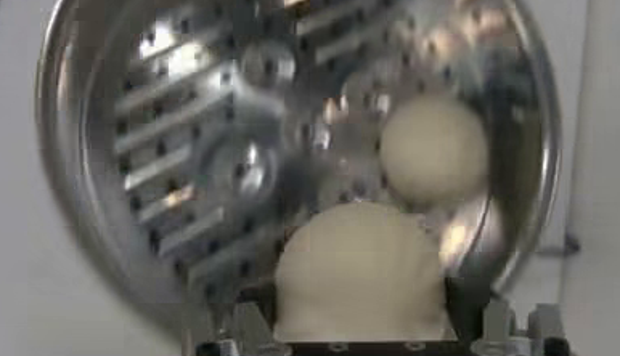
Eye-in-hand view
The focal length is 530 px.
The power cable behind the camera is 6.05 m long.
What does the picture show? A wrist or gripper camera view of pale, rounded, bun-like objects and a shiny round metal pan with holes and slots, with gripper parts at the bottom edge.
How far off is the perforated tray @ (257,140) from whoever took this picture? 35.5cm
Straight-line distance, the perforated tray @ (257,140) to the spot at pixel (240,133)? 1.2cm
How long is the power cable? 6.05 m
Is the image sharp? No, it is rather blurry, with visible compression artifacts.
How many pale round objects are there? Two
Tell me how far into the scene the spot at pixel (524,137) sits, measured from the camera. 33.2cm
